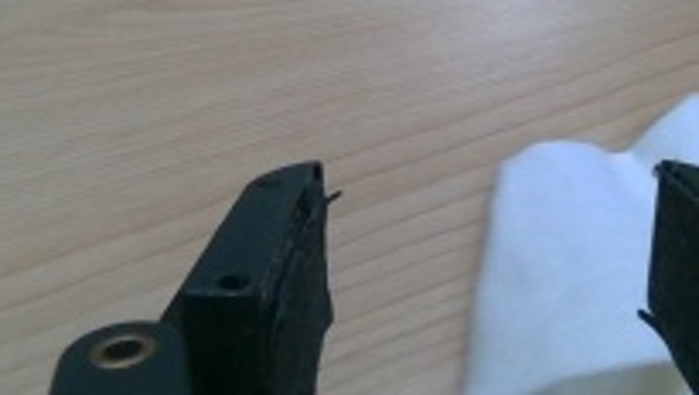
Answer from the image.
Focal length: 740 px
ok so pixel (182, 342) and pixel (90, 141), which one is further away from the camera in this shot -> pixel (90, 141)
Pixel (254, 328) — depth? -> roughly 7.3 centimeters
How far does the camera sit from pixel (489, 332)? -> roughly 18.0 centimeters
distance from pixel (489, 332) to pixel (502, 328)? -> roughly 0.4 centimeters
Which lies at the greater depth: pixel (83, 5) or pixel (502, 328)? -> pixel (83, 5)
